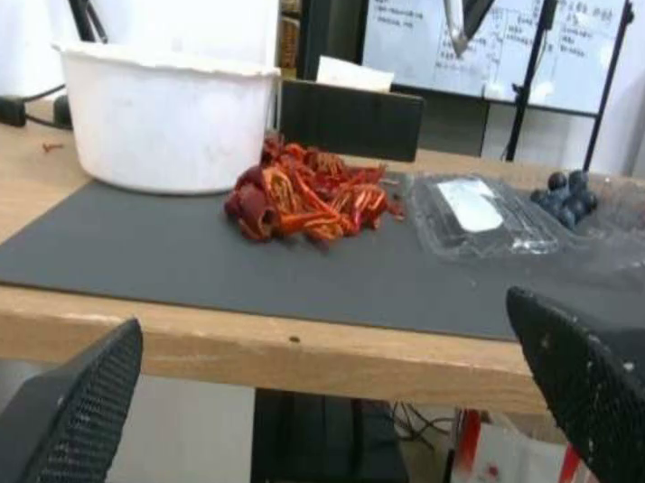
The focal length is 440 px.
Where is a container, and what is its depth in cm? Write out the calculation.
Location: (169, 123)
Edges: (72, 110), (263, 136)
Size in the image = √((263 − 72)² + (136 − 110)²) = 193 px
Real size ≈ 18.1 cm
Distance = focal length × real size ÷ size in the image = 440 × 18.1 ÷ 193 = 41.3 cm
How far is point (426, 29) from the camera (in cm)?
239.0
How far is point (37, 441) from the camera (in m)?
0.07
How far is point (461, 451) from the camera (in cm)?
111.4
